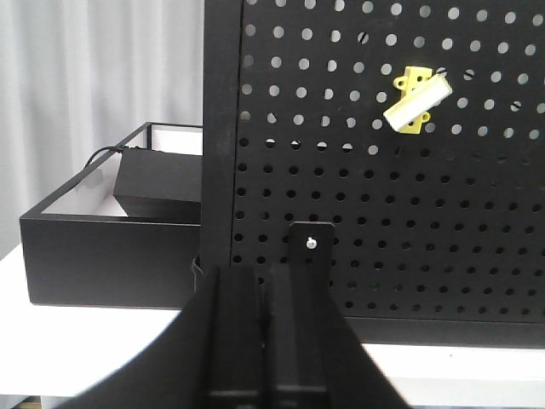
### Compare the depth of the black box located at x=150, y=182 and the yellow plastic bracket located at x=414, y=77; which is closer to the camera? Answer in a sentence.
Of the black box located at x=150, y=182 and the yellow plastic bracket located at x=414, y=77, the lower depth value goes to the yellow plastic bracket.

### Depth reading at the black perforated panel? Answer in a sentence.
As far as I can tell, the black perforated panel is 0.271 meters from the camera.

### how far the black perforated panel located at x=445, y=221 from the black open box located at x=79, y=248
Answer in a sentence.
A string stretched from the black perforated panel located at x=445, y=221 to the black open box located at x=79, y=248 would measure 0.253 meters.

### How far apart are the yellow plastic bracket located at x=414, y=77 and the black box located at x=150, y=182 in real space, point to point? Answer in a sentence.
The segment joining the yellow plastic bracket located at x=414, y=77 and the black box located at x=150, y=182 has a length of 0.193 meters.

